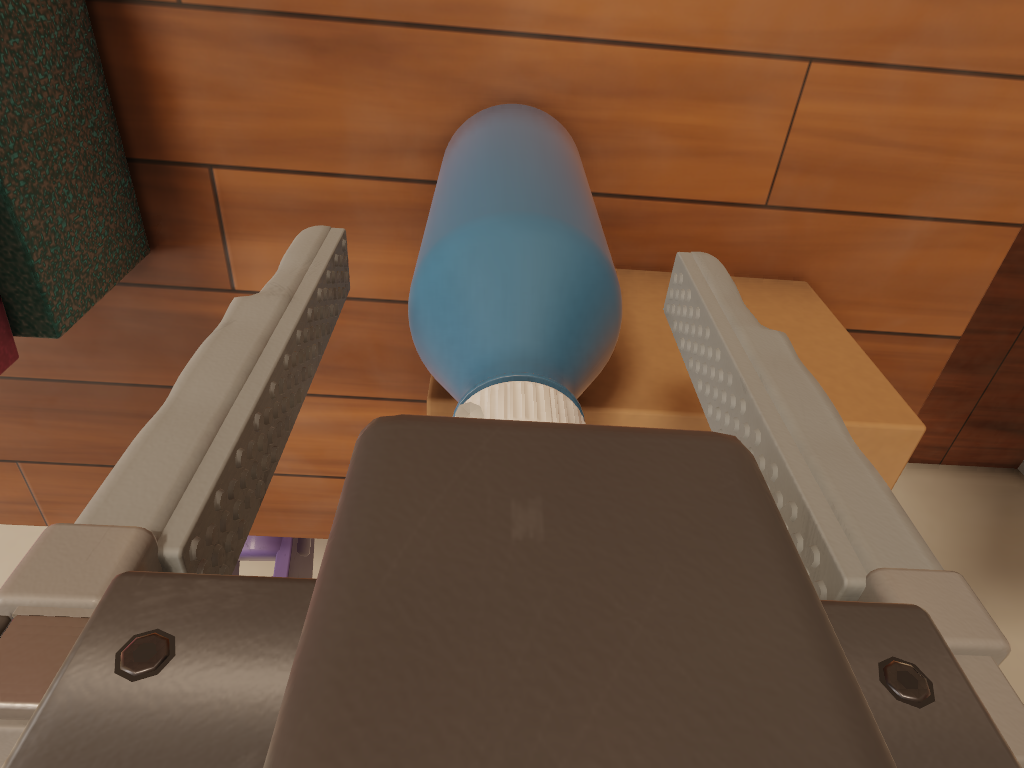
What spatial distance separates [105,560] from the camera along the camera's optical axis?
0.072 metres

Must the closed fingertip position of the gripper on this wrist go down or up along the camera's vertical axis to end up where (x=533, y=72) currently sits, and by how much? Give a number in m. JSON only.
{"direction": "up", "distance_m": 0.115}

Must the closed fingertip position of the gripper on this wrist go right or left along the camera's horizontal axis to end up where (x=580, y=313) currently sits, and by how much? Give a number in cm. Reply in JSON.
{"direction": "right", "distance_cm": 2.0}

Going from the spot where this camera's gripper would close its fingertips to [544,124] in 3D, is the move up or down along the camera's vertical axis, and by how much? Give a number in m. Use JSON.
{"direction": "up", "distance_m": 0.085}

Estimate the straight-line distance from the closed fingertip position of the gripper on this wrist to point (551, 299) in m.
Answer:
0.019

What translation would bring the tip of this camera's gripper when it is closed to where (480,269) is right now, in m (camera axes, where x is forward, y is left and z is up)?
(0.018, 0.009, 0.003)

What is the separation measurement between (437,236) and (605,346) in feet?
0.205

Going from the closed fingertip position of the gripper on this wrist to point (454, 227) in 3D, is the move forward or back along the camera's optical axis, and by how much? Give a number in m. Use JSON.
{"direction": "forward", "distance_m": 0.033}

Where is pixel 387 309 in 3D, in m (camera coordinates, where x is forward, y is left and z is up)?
(0.376, 0.071, 0.043)

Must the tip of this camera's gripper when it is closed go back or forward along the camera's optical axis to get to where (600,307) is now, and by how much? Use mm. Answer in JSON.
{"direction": "forward", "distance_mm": 27}

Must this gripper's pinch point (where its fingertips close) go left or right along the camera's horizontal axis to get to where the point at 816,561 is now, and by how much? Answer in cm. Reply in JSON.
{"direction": "right", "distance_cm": 4.1}

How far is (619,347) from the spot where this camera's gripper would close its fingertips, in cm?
13.6

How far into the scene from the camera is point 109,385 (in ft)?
1.328

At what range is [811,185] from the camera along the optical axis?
33.6 cm

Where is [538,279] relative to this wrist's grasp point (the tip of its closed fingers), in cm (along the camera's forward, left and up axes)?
(1.6, -0.8, 0.0)

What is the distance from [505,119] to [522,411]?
183 millimetres

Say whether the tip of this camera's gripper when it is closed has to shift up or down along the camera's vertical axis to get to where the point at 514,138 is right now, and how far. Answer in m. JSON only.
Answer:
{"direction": "up", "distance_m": 0.068}

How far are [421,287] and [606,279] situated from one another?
0.056m

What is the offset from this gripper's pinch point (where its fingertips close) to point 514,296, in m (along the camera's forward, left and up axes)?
(0.012, -0.001, -0.005)

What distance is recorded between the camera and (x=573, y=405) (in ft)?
0.522
